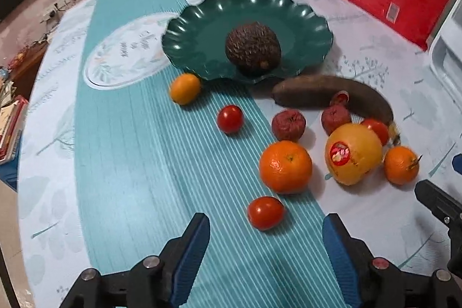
- To pick up the small red tomato at (265, 211), how wide is it across in centimeters?
= 2.9
- how far is it the dark green scalloped plate at (193, 40) to the browned banana at (306, 90)
Report lengths in centimeters.
= 18.7
- Quick one: the small red tomato at (265, 211) or the dark green scalloped plate, which is farther out from the camera?
= dark green scalloped plate
- Tell me how far into the scene the browned banana sits, measured from the camera. Report lengths in centimeters.
= 22.8
